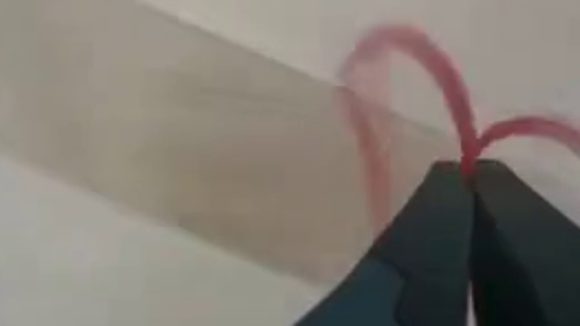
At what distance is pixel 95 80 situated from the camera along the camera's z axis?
0.179 meters

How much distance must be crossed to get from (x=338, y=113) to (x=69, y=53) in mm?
66

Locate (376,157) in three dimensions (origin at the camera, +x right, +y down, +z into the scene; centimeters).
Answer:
(2.1, -0.2, 17.5)

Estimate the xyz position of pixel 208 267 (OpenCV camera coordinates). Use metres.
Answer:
(-0.019, 0.025, 0.180)

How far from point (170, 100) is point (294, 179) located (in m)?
0.035

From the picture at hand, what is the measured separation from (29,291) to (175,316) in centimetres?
3.5

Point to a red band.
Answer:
(464, 113)

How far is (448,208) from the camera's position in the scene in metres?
0.089

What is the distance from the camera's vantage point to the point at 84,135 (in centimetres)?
18.0

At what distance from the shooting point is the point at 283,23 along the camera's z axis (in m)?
0.175

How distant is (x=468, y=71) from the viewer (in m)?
0.171

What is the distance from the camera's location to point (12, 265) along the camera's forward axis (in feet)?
0.603

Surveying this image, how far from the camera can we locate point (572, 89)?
16.9cm

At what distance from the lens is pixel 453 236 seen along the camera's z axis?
0.266 ft

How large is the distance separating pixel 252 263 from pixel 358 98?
47 millimetres
